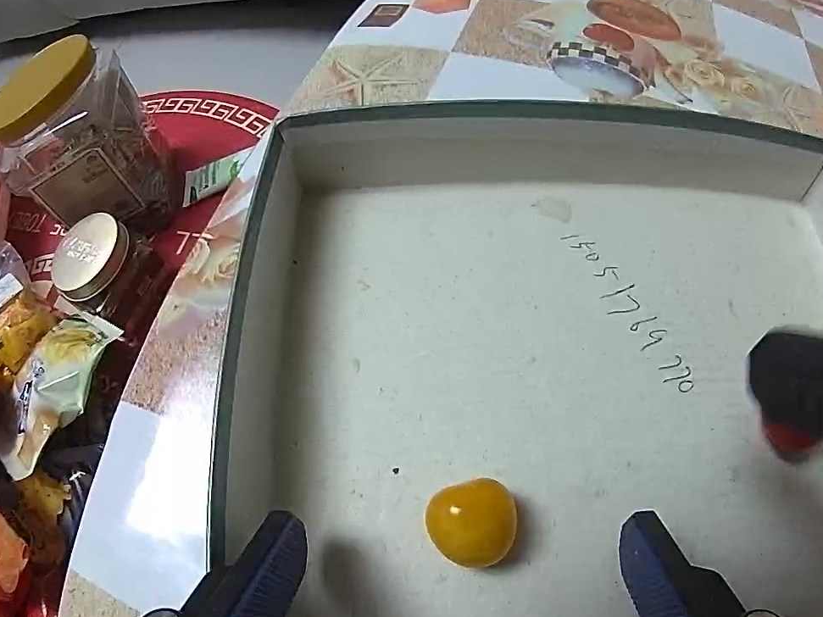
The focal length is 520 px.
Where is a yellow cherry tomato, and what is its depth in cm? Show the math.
Position in the image: (468, 518)
Opposite edges: (430, 536), (515, 513)
Apparent span = sqrt((515 - 430)**2 + (536 - 513)**2) = 88 px
Real span ~ 2.1 cm
Depth = focal length * real span / apparent span = 520 * 2.1 / 88 = 12.4 cm
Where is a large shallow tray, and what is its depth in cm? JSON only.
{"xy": [534, 296], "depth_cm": 15.8}
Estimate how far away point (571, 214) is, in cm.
17.0
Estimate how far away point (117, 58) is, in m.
0.314
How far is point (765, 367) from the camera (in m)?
0.090
